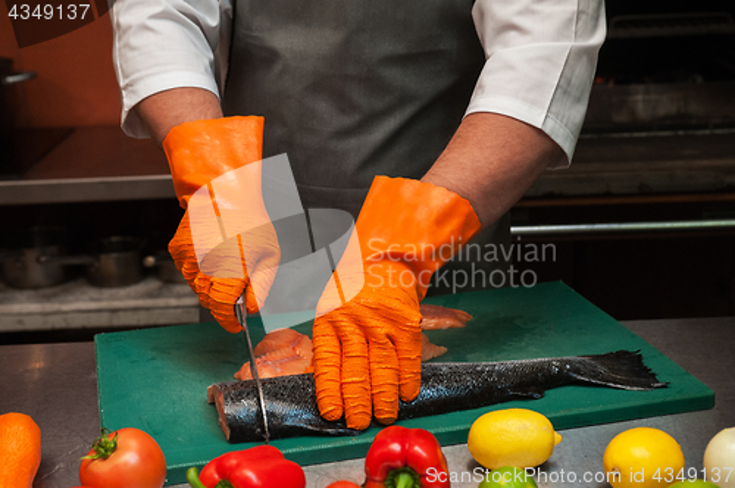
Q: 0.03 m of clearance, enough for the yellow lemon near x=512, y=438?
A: no
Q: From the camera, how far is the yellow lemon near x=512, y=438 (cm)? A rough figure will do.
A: 96
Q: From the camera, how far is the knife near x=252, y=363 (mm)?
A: 1082
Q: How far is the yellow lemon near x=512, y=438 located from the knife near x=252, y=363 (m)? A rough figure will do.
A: 0.29
